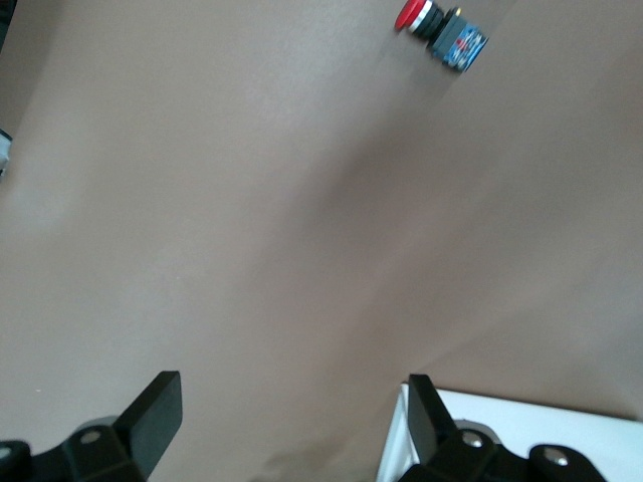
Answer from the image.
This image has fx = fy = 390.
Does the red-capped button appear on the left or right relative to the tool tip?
Right.
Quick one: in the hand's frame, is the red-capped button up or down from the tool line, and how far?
Up: 23.5 cm.
